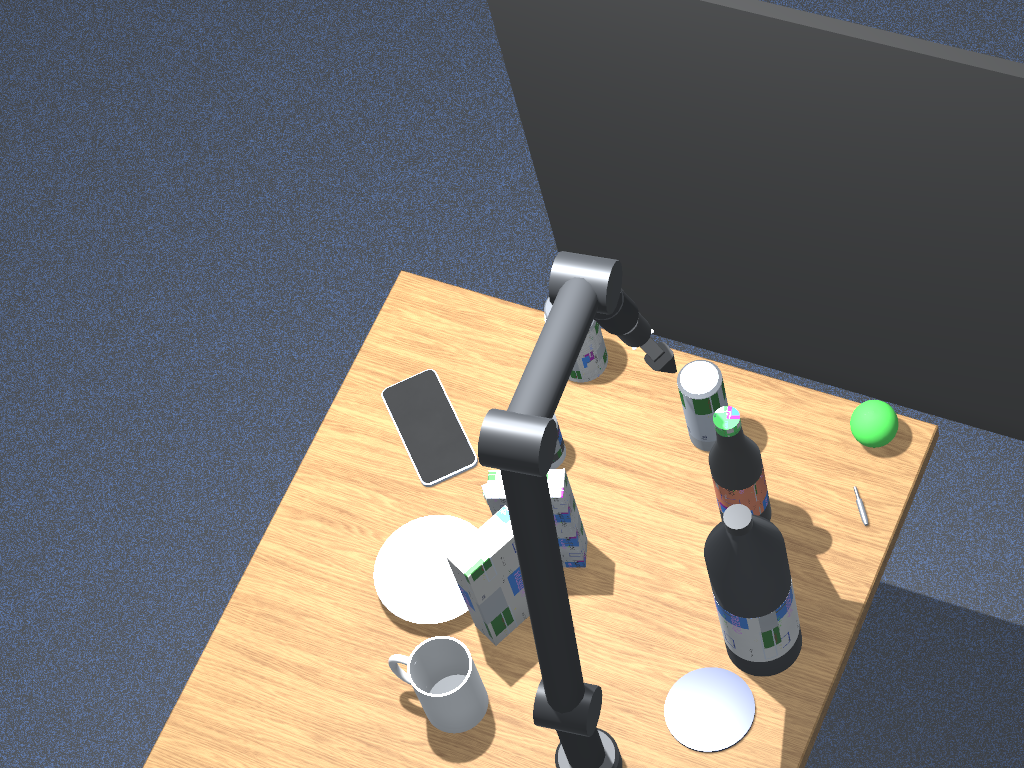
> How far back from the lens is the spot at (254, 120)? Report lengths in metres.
Approx. 4.43 meters.
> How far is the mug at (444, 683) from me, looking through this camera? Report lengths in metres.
Approx. 3.14 meters.
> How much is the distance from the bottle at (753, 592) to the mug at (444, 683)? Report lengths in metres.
Approx. 0.43 meters.
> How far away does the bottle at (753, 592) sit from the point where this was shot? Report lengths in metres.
Approx. 2.89 meters.
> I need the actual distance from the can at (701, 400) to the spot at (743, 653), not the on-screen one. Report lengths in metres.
Approx. 0.30 meters.
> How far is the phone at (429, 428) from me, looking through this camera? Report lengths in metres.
Approx. 3.31 meters.
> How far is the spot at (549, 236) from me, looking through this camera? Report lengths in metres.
Approx. 4.22 meters.
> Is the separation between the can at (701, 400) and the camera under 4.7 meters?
Yes.
